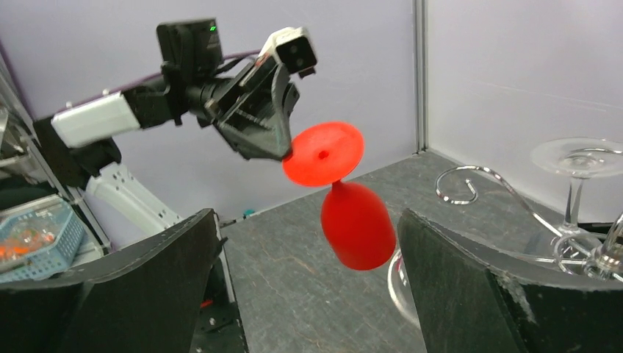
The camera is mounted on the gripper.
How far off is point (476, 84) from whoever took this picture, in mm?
818 millimetres.

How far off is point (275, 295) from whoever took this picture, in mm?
633 millimetres.

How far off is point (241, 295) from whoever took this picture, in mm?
650 millimetres.

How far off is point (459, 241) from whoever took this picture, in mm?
99 millimetres.

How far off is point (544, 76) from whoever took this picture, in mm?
655 millimetres.

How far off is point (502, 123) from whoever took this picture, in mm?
785 millimetres.

